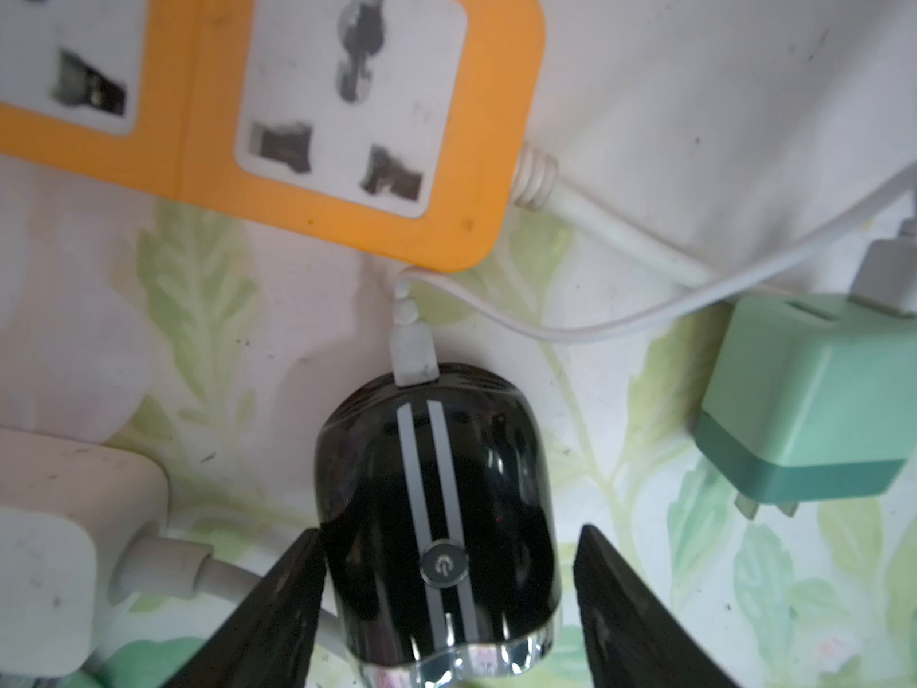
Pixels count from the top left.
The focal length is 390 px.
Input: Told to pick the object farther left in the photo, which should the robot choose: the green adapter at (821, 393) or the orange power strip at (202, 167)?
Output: the orange power strip
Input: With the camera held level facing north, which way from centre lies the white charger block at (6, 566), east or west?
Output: west
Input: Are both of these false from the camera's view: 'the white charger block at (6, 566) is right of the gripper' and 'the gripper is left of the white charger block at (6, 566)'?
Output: yes
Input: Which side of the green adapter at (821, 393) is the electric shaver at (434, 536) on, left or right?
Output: left
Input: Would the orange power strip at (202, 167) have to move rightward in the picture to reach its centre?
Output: yes
